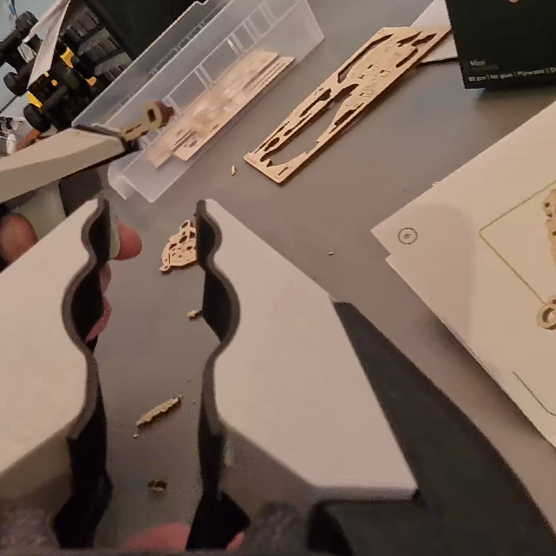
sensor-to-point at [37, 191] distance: 7.1 inches.
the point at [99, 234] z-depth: 4.5 inches.
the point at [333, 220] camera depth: 13.1 inches.
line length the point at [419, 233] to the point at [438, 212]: 0.4 inches.
